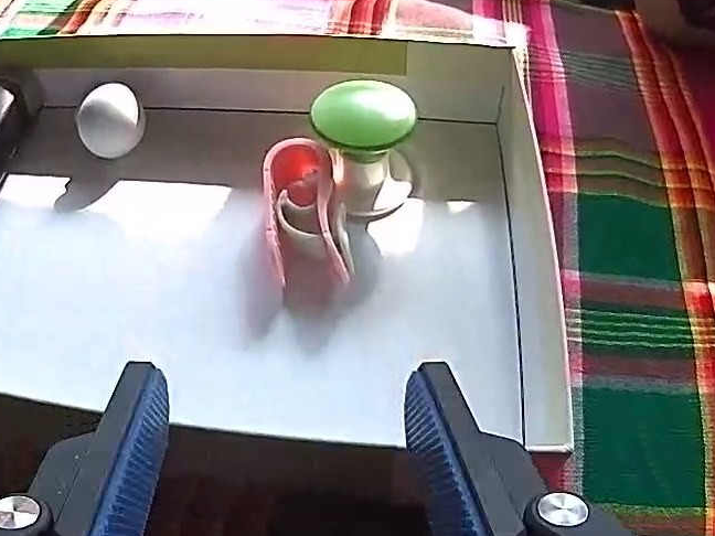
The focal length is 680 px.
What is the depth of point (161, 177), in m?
0.239
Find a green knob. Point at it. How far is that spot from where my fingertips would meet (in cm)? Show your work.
Where the fingertips would meet: at (284, 398), depth ≈ 12.9 cm
Green knob: at (361, 116), depth ≈ 20.7 cm
Forward = object depth - fingertip depth = 20.7 - 12.9 = 7.8 cm
Right of the fingertips ≈ 2.4 cm
Down from the fingertips ≈ -6.6 cm
Total distance = sqrt(forward^2 + right^2 + down^2) = sqrt(7.8^2 + 2.4^2 + (-6.6)^2) = 10.5 cm
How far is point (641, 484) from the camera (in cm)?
15.0
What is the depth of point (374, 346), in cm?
18.7
